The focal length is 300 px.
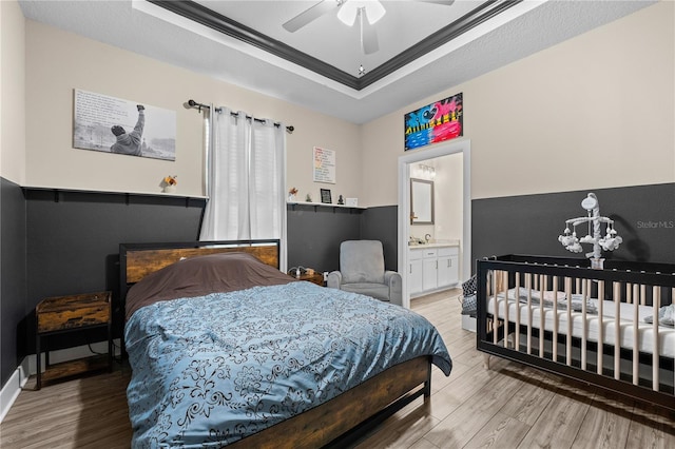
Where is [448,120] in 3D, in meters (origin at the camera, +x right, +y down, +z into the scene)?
(1.37, -1.28, 3.64)

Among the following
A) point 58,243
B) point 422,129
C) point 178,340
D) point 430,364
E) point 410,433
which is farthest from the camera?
point 422,129

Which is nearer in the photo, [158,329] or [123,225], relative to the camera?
[158,329]

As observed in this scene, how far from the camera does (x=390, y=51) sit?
317 centimetres

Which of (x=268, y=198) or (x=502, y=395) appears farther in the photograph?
(x=268, y=198)

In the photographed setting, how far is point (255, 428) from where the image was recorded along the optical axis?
1.12 meters

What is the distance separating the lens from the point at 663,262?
225cm

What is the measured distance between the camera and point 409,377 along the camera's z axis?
1842mm

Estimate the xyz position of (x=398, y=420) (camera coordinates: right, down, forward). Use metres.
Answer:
(0.37, 1.20, 1.81)

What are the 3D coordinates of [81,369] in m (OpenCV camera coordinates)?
(-1.99, 1.13, 2.31)

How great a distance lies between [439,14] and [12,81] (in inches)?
133

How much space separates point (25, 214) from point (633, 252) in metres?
4.96

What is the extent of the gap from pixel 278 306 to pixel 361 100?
9.89 feet

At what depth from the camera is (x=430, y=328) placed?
1.97m

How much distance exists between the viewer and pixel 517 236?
3.08 meters

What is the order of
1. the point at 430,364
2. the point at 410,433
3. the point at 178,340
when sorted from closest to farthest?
the point at 178,340 → the point at 410,433 → the point at 430,364

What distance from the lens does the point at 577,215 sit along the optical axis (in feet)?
8.77

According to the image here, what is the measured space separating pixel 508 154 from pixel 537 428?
2.48 metres

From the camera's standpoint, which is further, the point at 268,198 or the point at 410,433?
the point at 268,198

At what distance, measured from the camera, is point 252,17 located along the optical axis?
264 cm

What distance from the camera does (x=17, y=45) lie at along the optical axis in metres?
2.23

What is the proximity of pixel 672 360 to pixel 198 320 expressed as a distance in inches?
114

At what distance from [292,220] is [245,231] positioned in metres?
0.76
